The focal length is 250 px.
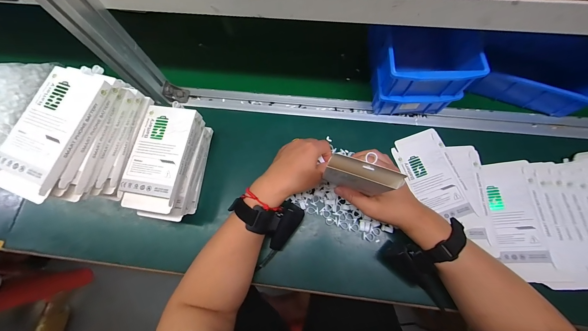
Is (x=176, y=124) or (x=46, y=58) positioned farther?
(x=46, y=58)

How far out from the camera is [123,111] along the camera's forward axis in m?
0.34

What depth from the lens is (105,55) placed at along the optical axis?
35.7 cm

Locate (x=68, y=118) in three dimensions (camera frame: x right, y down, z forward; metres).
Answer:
(-0.256, -0.054, 0.282)

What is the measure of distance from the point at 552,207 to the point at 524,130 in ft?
0.49

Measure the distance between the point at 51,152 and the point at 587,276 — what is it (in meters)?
0.69

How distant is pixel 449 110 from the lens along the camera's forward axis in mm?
461

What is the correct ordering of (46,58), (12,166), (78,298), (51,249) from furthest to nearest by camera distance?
1. (78,298)
2. (46,58)
3. (51,249)
4. (12,166)

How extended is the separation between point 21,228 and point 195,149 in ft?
1.08

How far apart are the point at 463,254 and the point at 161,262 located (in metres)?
0.47

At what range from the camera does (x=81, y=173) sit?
0.970 feet

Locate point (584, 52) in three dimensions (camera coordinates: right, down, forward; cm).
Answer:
(39.0, -15.2, 33.3)

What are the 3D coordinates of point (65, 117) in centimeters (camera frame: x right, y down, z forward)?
(-26.0, -5.4, 28.2)

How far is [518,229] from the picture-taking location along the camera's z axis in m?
0.38

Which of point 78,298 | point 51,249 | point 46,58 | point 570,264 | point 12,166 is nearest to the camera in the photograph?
point 12,166

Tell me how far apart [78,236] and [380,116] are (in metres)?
0.57

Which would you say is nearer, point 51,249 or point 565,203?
point 565,203

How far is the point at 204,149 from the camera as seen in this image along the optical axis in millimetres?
422

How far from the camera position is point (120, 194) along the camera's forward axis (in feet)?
1.13

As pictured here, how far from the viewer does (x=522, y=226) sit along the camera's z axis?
1.226 feet

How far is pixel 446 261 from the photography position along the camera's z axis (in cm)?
32.8

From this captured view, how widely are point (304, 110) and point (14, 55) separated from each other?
2.994ft
